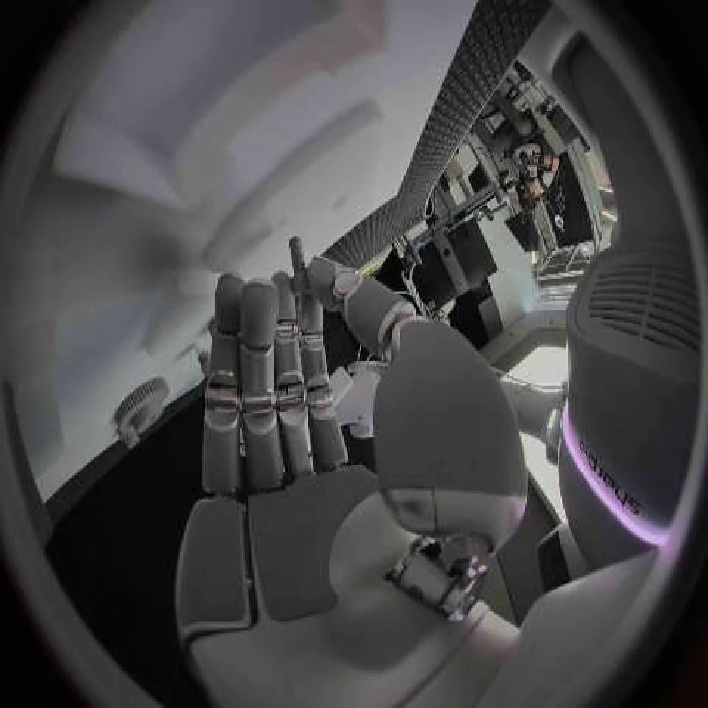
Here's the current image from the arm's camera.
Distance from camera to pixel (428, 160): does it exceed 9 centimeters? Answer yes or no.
Yes
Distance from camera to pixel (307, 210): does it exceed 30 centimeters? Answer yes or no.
No
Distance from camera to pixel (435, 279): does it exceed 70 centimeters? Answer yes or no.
Yes
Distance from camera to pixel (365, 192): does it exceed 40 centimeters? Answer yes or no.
No
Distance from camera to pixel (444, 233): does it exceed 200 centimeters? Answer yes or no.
No
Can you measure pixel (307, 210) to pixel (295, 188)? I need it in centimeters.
3.0 centimeters
